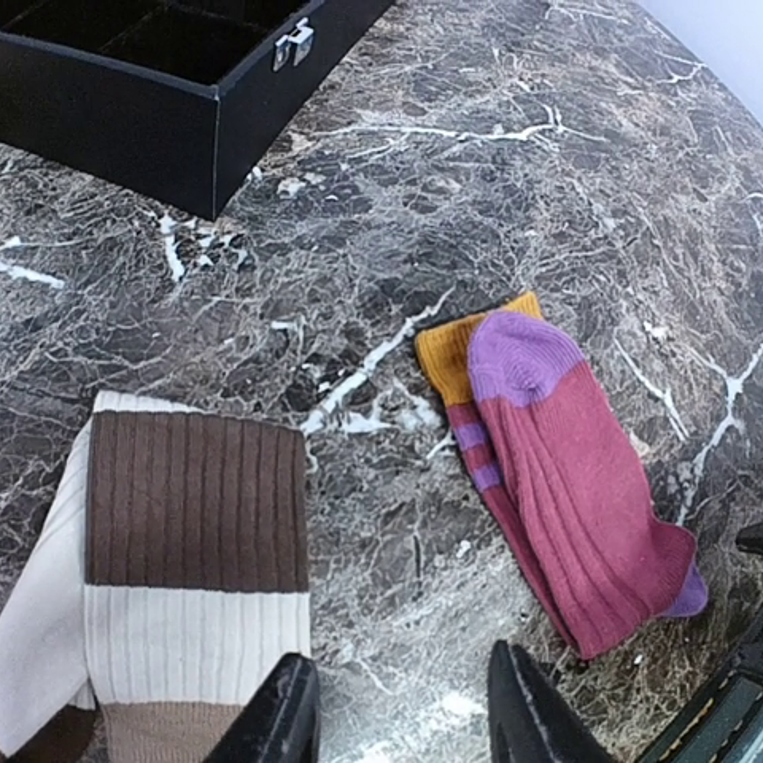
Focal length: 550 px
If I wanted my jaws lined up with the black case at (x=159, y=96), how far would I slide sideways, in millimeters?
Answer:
Left: 94 millimeters.
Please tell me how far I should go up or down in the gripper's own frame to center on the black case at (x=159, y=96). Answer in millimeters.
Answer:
Up: 114 millimeters.
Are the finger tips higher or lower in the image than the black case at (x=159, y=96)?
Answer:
Lower.
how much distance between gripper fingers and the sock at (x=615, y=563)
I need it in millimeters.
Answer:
161 millimeters.
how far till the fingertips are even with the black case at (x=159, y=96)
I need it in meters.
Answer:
0.150 meters.
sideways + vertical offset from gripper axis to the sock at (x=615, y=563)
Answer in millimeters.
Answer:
Right: 96 millimeters / down: 76 millimeters.
